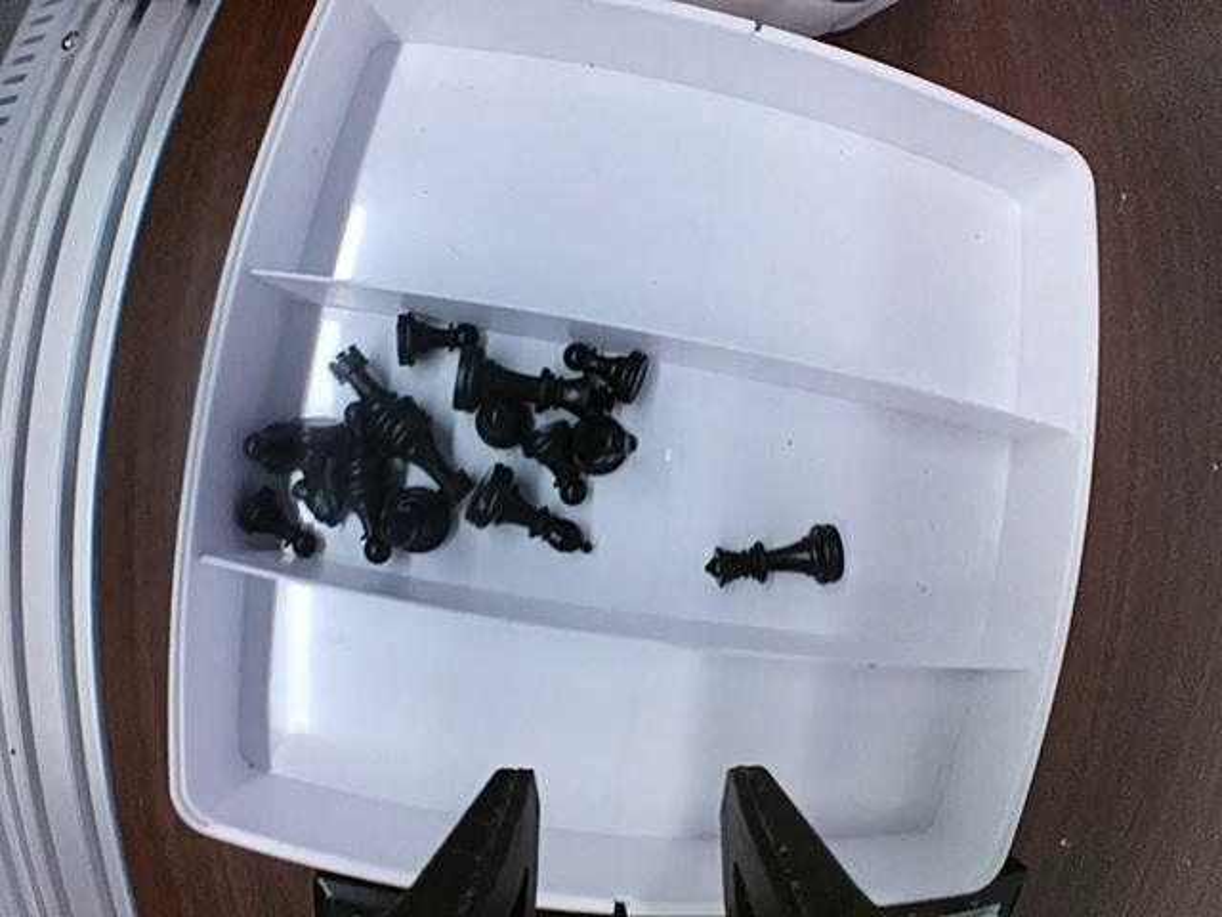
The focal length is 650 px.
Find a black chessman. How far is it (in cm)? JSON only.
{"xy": [816, 554], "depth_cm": 18.8}
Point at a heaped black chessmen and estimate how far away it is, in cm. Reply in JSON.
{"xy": [260, 514], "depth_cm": 17.1}
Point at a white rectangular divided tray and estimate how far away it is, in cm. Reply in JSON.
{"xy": [846, 256], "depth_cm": 20.5}
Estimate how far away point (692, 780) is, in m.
0.20
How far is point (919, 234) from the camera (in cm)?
20.9
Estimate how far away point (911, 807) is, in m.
0.20
